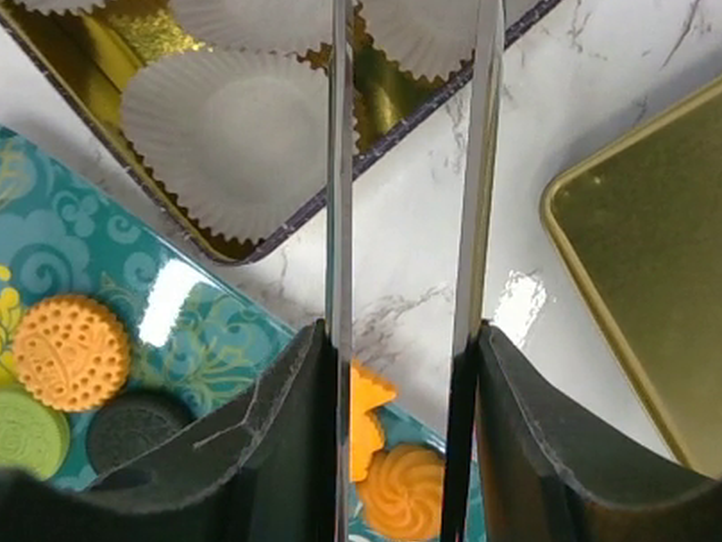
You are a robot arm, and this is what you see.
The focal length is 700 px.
larger camera distance the spot at (478, 347) or the spot at (637, 115) - The spot at (637, 115)
larger camera distance the spot at (336, 478) or the spot at (308, 455) - The spot at (336, 478)
the spot at (717, 92) depth value - 253mm
camera range to the spot at (322, 0) - 236mm
estimated depth of the spot at (701, 185) - 261mm
